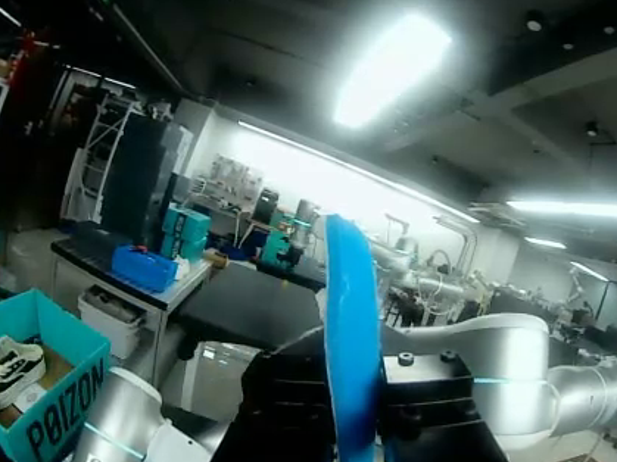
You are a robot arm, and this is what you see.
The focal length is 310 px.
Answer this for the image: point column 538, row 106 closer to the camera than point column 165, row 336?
no

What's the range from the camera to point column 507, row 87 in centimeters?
178 centimeters

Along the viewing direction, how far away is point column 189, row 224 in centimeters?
179 centimeters

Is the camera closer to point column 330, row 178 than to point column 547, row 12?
no

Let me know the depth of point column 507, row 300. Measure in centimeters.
176 centimeters

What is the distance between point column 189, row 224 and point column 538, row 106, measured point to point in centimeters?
291 centimeters

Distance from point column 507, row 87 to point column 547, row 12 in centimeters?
76 centimeters

